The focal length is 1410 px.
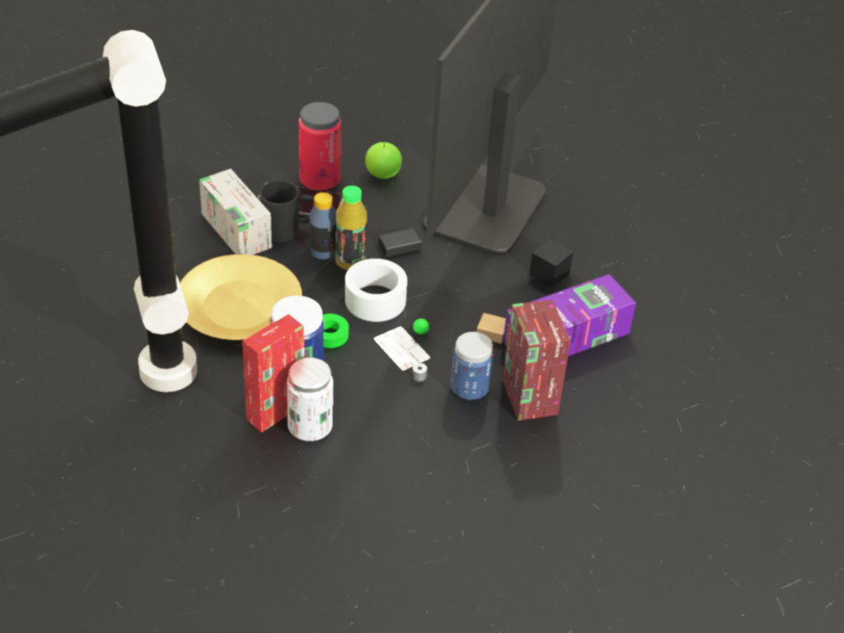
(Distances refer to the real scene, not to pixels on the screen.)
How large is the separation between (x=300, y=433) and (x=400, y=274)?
1.208 feet

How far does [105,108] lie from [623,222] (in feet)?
3.35

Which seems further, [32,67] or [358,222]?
[32,67]

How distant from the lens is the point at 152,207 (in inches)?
77.75

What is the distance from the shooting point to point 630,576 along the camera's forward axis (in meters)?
2.00

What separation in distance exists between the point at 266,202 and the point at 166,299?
1.303 ft

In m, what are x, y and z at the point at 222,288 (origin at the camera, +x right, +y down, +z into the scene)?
(-0.337, -0.048, 2.383)

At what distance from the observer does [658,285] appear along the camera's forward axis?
244.9cm

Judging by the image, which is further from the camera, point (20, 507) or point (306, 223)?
point (306, 223)

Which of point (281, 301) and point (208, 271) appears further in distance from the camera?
point (208, 271)

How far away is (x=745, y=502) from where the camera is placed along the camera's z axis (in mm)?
2107

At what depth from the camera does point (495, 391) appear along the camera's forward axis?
2.25 m

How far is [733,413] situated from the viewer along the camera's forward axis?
2238mm

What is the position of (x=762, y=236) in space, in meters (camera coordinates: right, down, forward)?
(0.617, -0.144, 2.558)

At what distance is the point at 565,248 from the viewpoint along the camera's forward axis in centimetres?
243.0

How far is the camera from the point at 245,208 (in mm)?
2421

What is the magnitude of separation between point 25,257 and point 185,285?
0.30 meters
